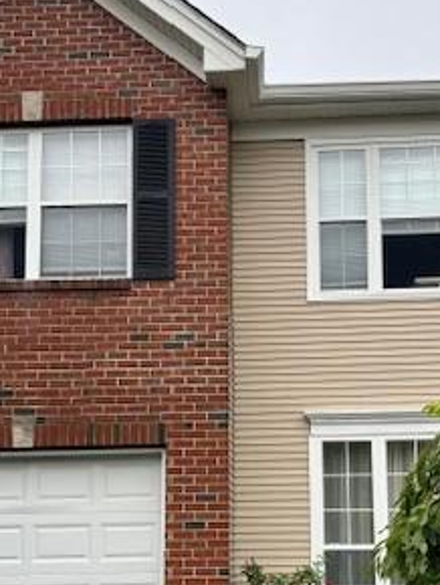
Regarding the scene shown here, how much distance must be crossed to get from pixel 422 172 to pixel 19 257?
437 cm

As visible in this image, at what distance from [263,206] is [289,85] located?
128 centimetres

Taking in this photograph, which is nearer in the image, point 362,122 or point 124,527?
point 124,527

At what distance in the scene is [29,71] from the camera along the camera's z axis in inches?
388

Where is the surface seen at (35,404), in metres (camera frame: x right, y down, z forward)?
(-1.75, 1.07, 8.84)

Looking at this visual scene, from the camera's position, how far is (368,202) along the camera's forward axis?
10.2m

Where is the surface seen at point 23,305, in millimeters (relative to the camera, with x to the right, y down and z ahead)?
(-1897, 140, 9148)

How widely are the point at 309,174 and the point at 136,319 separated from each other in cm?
272

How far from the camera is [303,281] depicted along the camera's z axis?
10128 millimetres

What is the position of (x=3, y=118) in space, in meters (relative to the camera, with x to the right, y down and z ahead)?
(-2.15, -1.71, 9.67)

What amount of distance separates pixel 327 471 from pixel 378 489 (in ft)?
1.85

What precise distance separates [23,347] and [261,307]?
2.61 m

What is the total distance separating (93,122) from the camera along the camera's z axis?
9.63 meters

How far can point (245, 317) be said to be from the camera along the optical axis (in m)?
10.1

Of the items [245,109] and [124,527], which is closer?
[124,527]

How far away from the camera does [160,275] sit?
29.9ft

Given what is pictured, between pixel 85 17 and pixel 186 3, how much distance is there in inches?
46.6

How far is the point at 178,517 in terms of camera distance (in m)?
8.44

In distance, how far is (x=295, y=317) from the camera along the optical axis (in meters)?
10.0

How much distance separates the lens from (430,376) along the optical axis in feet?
31.8
